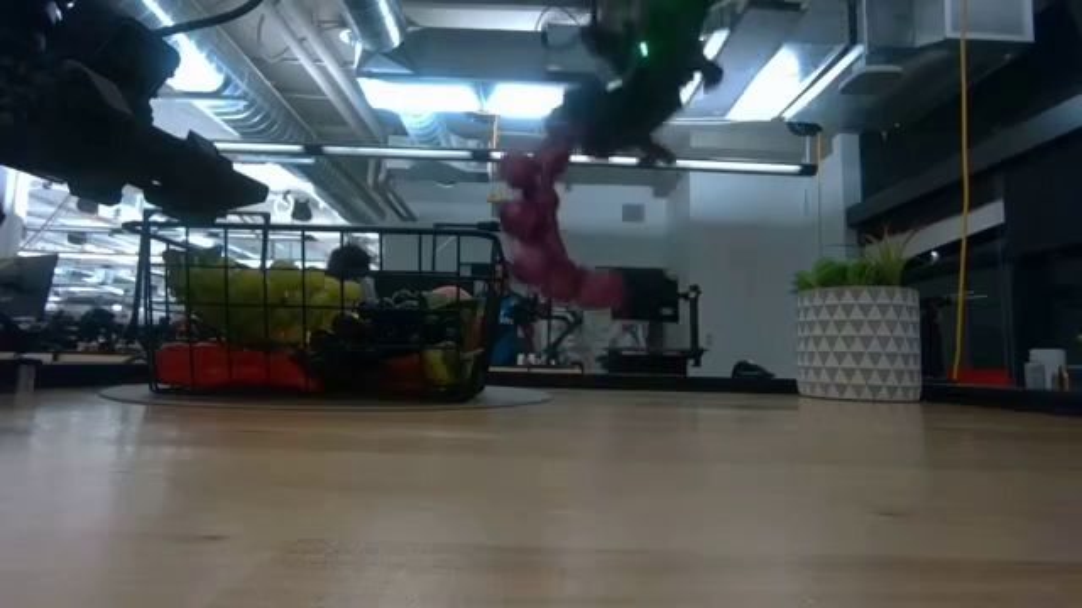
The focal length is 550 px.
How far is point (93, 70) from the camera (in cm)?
32.5
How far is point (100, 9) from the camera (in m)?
0.32
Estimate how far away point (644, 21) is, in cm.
48.5
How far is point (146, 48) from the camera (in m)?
0.34
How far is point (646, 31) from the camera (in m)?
0.49
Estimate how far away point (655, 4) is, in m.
0.47
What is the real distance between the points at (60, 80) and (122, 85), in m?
0.07
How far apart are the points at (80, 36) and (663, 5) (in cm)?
40.7
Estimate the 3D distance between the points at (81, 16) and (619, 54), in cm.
40.3
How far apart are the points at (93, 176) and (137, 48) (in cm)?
10.4
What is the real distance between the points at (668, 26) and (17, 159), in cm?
45.0
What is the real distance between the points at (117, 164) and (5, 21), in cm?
13.8
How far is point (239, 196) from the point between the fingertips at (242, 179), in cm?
2.8
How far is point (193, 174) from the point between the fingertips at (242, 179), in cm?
3.1
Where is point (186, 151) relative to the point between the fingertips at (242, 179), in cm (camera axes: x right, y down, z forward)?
-1.5, -0.9, -2.9
